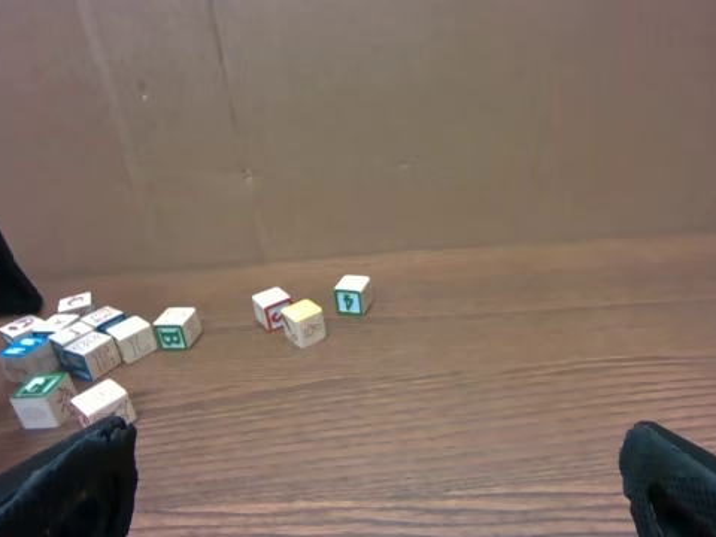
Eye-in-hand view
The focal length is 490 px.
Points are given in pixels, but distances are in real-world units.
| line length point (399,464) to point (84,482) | 0.27 m. |
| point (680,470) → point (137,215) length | 0.66 m. |
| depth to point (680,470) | 0.07 m. |
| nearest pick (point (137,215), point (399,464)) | Point (399,464). |
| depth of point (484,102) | 0.55 m. |
